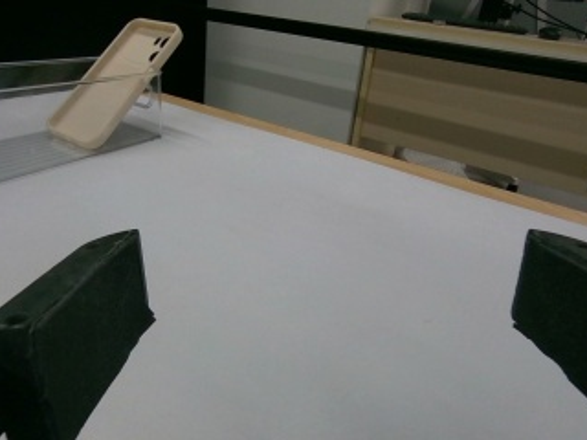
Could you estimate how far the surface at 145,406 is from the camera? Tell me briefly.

It's roughly 0.171 m from the lens.

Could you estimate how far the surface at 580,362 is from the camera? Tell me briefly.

It's roughly 0.081 m from the lens.

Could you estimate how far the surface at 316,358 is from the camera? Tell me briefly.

It's roughly 0.203 m from the lens.

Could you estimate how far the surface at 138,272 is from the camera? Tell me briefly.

It's roughly 0.087 m from the lens.

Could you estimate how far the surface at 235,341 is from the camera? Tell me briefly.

It's roughly 0.207 m from the lens.

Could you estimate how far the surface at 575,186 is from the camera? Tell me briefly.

It's roughly 1.260 m from the lens.

